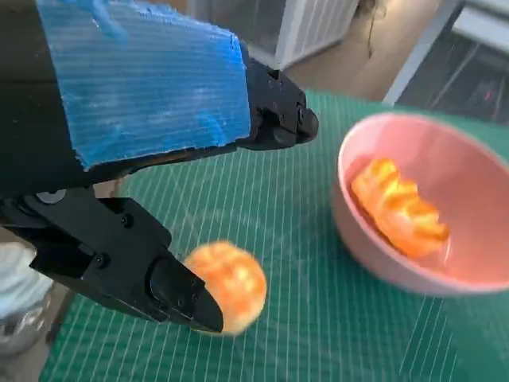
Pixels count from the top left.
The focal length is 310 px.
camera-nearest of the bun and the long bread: the bun
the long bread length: 4.1 inches
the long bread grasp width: 2.2 inches
